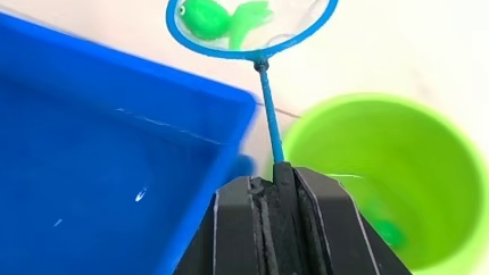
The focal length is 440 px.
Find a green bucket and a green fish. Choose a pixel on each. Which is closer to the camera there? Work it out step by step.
Green bucket: pixel (398, 183), depth ~ 27.7 cm
Green fish: pixel (212, 18), depth ~ 19.1 cm
Depths: 19.1 < 27.7
Answer: green fish
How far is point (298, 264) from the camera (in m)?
0.065
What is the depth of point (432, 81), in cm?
36.5
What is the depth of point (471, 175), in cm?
23.1
